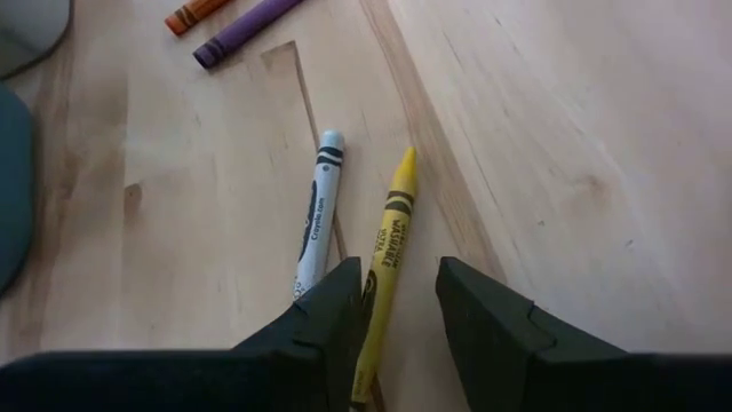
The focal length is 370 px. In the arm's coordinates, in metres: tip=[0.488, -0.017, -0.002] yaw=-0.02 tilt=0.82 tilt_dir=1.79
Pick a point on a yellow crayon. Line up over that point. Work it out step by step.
Yellow crayon: pixel (387, 247)
Where the gripper would land: (404, 274)
Error right in the picture ≈ -0.004 m
Error up in the picture ≈ 0.008 m
Picture right, in the arm's axes = (cos(yaw), sin(yaw)) = (cos(-0.02), sin(-0.02)) = (1.000, -0.020)
Picture up, in the arm's axes = (-sin(yaw), cos(yaw)) = (0.020, 1.000)
Move = error right * picture right + error up * picture up = -0.004 * (1.000, -0.020) + 0.008 * (0.020, 1.000) = (-0.004, 0.008) m
Target = tip + move = (0.488, -0.017) + (-0.004, 0.008) = (0.484, -0.009) m
Length of the move = sqrt((-0.004)^2 + 0.008^2) = 0.009 m
Lined up already (within 0.02 m)? 0.009 < 0.02, so yes
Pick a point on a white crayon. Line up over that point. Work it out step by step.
White crayon: pixel (317, 214)
Where the gripper would land: (404, 274)
Error right in the picture ≈ -0.027 m
Error up in the picture ≈ 0.020 m
Picture right, in the arm's axes = (cos(yaw), sin(yaw)) = (cos(-0.02), sin(-0.02)) = (1.000, -0.020)
Picture up, in the arm's axes = (-sin(yaw), cos(yaw)) = (0.020, 1.000)
Move = error right * picture right + error up * picture up = -0.027 * (1.000, -0.020) + 0.020 * (0.020, 1.000) = (-0.027, 0.021) m
Target = tip + move = (0.488, -0.017) + (-0.027, 0.021) = (0.461, 0.004) m
Length of the move = sqrt((-0.027)^2 + 0.021^2) = 0.034 m
Lined up already (within 0.02 m)? 0.034 >= 0.02, so no
